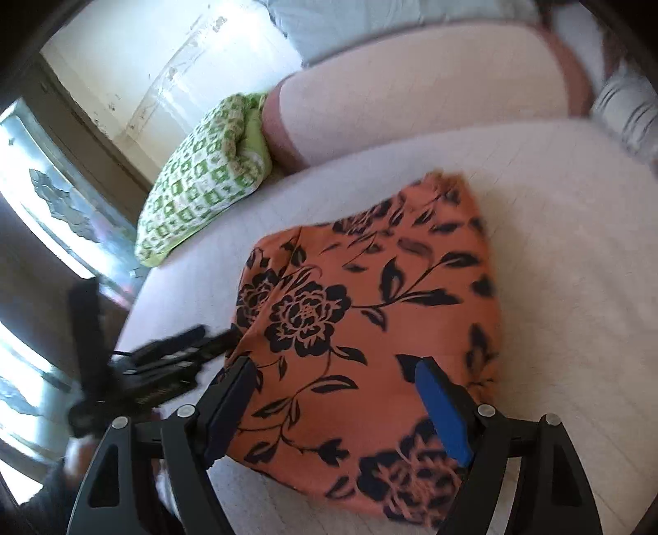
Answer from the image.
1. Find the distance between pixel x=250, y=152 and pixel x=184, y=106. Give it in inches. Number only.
27.9
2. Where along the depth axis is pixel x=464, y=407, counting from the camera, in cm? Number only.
7.6
